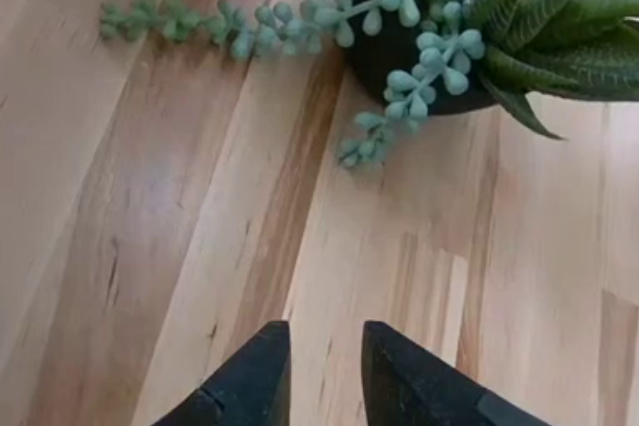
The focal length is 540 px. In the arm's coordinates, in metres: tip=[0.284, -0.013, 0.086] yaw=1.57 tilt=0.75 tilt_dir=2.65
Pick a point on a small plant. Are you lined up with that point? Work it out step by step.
Small plant: pixel (539, 32)
Spot straight below the gripper: (204, 378)
Error right in the image ≈ 0.092 m
Error up in the image ≈ 0.115 m
Image right, in the arm's axes = (cos(yaw), sin(yaw)) = (cos(1.57), sin(1.57)) = (0.001, 1.000)
Image up, in the arm's axes = (-sin(yaw), cos(yaw)) = (-1.000, 0.001)
Move = error right × image right + error up × image up = 0.092 × (0.001, 1.000) + 0.115 × (-1.000, 0.001) = (-0.115, 0.092) m
New position = tip + move = (0.284, -0.013) + (-0.115, 0.092) = (0.169, 0.079) m
Distance to move = √((-0.115)² + 0.092²) = 0.147 m
Lined up (within 0.02 m)? 0.147 ≥ 0.02, so no
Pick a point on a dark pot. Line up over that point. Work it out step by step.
Dark pot: pixel (381, 54)
Spot straight below the gripper: (204, 378)
Error right in the image ≈ 0.059 m
Error up in the image ≈ 0.130 m
Image right, in the arm's axes = (cos(yaw), sin(yaw)) = (cos(1.57), sin(1.57)) = (0.001, 1.000)
Image up, in the arm's axes = (-sin(yaw), cos(yaw)) = (-1.000, 0.001)
Move = error right × image right + error up × image up = 0.059 × (0.001, 1.000) + 0.130 × (-1.000, 0.001) = (-0.130, 0.059) m
New position = tip + move = (0.284, -0.013) + (-0.130, 0.059) = (0.154, 0.046) m
Distance to move = √((-0.130)² + 0.059²) = 0.143 m
Lined up already (within 0.02 m)? 0.143 ≥ 0.02, so no
